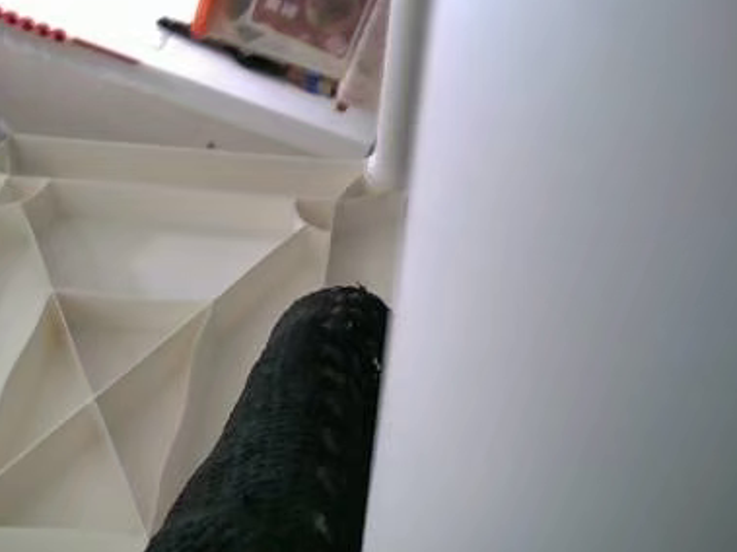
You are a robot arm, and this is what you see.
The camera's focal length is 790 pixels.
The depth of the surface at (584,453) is 7.9 centimeters.
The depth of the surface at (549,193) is 7.4 centimeters.
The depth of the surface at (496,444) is 8.3 centimeters.
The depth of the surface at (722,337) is 7.0 centimeters.
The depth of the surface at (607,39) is 7.0 centimeters.
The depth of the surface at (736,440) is 7.1 centimeters.
